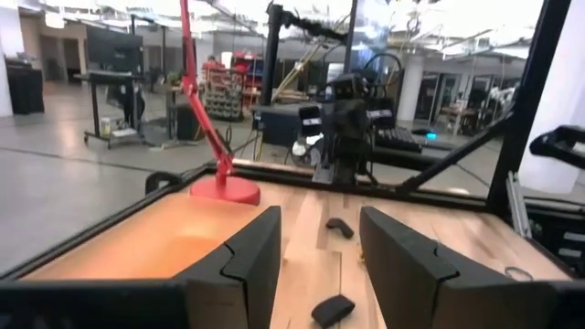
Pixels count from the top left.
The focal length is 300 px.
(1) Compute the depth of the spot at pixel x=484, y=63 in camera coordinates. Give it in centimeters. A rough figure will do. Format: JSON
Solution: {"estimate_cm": 350}
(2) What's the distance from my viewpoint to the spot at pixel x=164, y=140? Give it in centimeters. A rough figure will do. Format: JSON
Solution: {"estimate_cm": 335}
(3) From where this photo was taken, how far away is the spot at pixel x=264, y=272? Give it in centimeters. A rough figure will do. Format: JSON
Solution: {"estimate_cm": 7}
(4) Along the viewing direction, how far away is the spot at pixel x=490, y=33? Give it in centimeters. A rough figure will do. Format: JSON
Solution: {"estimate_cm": 339}
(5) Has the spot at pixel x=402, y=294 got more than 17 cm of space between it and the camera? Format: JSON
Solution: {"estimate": false}
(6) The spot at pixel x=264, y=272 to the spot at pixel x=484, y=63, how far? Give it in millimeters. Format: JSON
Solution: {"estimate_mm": 4297}
